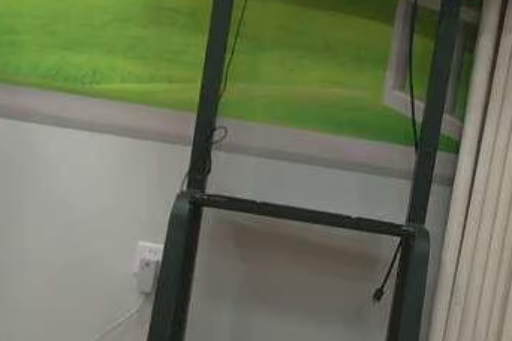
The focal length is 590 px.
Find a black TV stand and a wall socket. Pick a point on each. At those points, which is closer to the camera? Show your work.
Black TV stand: pixel (171, 313), depth ≈ 123.3 cm
Wall socket: pixel (147, 250), depth ≈ 148.2 cm
Comparison: 123.3 < 148.2
Closer to the camera: black TV stand
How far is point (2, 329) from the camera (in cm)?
150.3
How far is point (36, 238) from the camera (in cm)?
148.2
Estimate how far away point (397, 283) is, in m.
1.383
